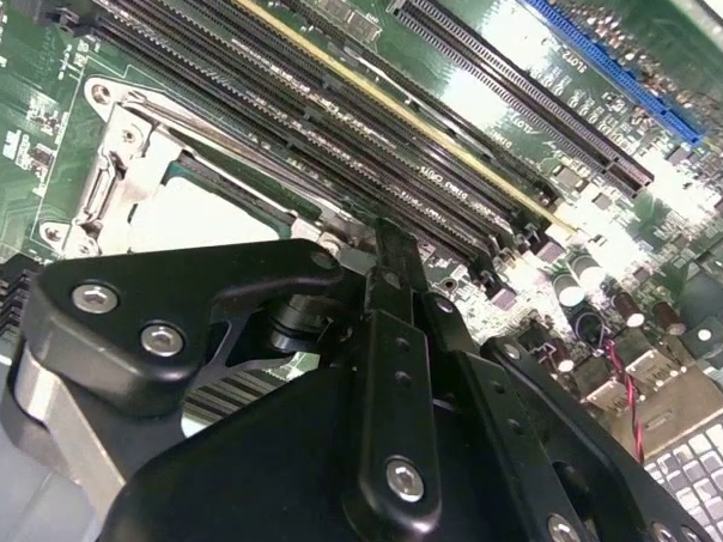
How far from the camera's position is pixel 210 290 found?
0.084m

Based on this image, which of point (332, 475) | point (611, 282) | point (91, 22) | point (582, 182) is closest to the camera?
point (332, 475)

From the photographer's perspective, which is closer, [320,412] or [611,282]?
[320,412]

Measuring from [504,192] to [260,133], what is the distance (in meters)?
0.077

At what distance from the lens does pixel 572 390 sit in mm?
186

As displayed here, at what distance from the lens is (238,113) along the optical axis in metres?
0.138

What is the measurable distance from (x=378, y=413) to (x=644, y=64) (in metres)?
0.089

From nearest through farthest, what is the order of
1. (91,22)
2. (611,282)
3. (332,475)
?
(332,475) → (91,22) → (611,282)

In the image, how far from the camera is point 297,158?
0.145 meters

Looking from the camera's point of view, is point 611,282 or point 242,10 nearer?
point 242,10

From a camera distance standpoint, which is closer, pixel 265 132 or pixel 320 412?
pixel 320 412

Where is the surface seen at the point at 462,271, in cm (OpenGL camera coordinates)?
(3.6, 0.0, -16.9)

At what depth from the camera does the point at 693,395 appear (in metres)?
0.163

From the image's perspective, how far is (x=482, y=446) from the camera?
0.080 m

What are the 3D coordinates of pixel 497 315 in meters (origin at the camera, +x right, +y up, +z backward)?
(0.051, -0.017, -0.179)

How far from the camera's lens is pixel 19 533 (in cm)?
15.3

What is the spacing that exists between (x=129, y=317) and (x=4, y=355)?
6.48 inches

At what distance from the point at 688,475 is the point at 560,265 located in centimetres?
7.8

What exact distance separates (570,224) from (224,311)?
0.101 m

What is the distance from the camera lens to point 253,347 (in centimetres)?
10.5

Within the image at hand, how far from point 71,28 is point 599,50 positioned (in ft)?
0.436

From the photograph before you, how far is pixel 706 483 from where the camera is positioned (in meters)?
0.147

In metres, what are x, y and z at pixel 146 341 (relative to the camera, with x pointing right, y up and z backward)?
(-0.031, -0.010, -0.068)
